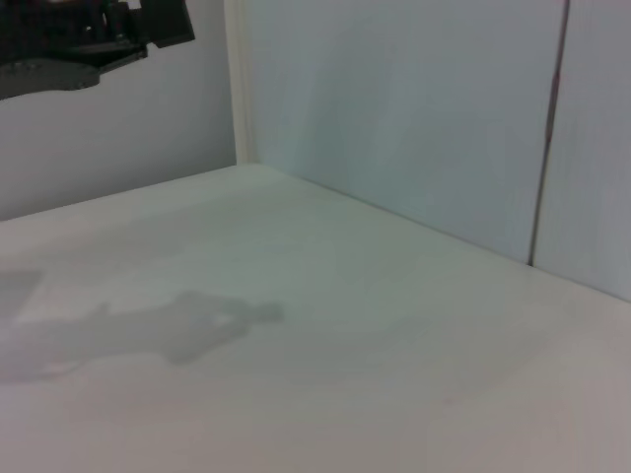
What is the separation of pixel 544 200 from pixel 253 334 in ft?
0.80

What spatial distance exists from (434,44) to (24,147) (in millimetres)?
402

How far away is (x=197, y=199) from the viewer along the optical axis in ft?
2.10

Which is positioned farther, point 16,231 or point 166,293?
point 16,231

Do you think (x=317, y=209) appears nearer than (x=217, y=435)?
No

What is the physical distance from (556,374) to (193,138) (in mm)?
500

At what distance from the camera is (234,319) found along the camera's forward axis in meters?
0.42

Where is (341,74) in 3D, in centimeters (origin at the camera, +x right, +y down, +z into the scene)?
(1.9, -15.9, 57.8)

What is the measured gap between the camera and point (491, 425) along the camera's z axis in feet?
1.07

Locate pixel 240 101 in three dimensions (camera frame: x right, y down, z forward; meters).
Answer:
(-0.098, -0.163, 0.712)

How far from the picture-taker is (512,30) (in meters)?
0.44

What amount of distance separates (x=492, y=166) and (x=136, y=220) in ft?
1.12

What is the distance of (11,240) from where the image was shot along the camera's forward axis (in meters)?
0.56

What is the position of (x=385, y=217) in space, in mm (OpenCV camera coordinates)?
(62, -21, 590)

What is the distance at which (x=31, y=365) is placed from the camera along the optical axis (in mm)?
384

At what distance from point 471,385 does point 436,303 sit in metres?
0.09

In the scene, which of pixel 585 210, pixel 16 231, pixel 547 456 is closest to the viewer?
pixel 547 456

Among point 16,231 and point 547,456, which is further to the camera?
point 16,231

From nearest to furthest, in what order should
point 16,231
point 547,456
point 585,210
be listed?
point 547,456, point 585,210, point 16,231

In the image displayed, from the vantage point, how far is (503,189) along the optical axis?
0.49 m

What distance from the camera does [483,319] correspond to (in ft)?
1.37

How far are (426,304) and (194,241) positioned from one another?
222 millimetres

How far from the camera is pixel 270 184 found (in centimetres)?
68.3
